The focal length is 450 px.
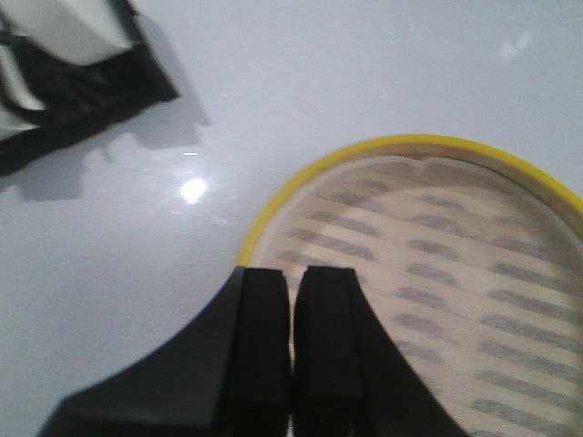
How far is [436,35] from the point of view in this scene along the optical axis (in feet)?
1.381

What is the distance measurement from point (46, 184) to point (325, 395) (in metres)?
0.415

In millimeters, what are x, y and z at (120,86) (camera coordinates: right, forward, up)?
(-155, 407, 101)

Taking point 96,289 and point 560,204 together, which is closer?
point 560,204

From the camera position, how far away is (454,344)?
25.6 cm

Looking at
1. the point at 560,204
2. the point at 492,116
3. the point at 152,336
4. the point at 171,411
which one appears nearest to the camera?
the point at 171,411

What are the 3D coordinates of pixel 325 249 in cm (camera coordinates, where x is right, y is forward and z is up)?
(2.1, 28.0, -3.3)

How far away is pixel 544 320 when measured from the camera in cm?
25.6

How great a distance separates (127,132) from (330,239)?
0.244 metres

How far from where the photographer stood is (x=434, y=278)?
0.880 feet

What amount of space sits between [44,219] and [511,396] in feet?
1.268

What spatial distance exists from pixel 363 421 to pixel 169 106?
398mm

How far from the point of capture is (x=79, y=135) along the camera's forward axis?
0.418 m

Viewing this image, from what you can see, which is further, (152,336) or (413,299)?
(152,336)

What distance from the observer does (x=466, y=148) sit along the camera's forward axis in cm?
25.6

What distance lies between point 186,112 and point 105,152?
0.084m

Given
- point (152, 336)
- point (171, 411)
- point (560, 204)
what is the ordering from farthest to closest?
1. point (152, 336)
2. point (560, 204)
3. point (171, 411)

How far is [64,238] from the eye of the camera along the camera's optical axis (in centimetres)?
39.6

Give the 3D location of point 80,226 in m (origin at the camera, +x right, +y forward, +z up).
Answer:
(-0.187, 0.398, -0.025)

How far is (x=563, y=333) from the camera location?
252 millimetres

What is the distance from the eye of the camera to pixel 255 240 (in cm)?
25.4
